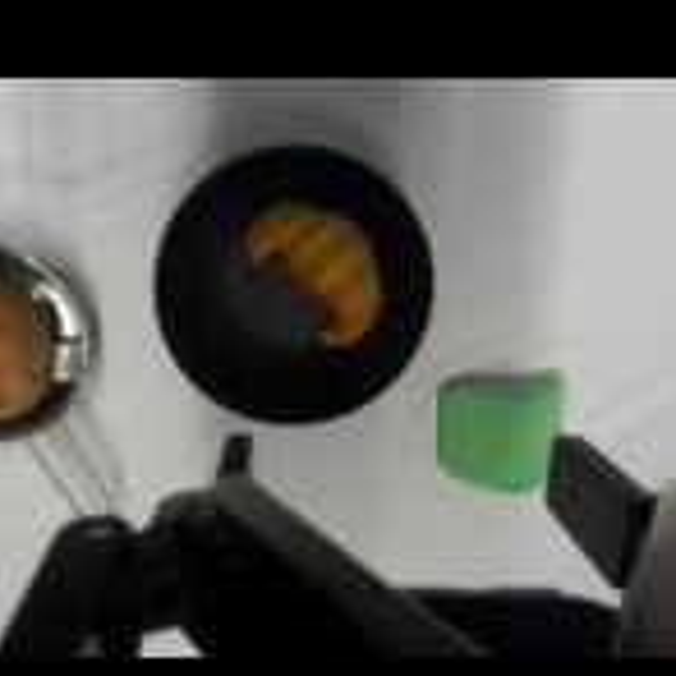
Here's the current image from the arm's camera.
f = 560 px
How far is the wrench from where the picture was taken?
I can't answer that: there isn't a wrench in the photo.

